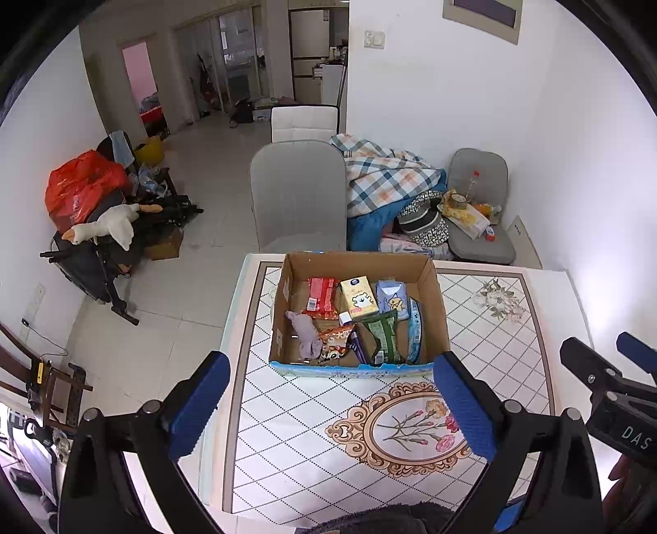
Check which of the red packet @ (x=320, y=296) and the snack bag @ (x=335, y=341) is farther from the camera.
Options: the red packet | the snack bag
the red packet
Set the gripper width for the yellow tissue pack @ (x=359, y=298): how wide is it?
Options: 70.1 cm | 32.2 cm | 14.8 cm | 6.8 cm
6.8 cm
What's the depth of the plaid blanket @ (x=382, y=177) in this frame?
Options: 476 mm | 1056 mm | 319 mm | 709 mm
1056 mm
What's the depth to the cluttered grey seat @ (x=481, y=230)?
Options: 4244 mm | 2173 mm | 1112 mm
1112 mm
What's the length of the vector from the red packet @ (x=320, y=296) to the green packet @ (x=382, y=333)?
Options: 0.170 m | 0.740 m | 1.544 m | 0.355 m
0.170 m
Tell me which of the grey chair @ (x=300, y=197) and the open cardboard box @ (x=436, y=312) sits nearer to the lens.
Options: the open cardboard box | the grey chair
the open cardboard box
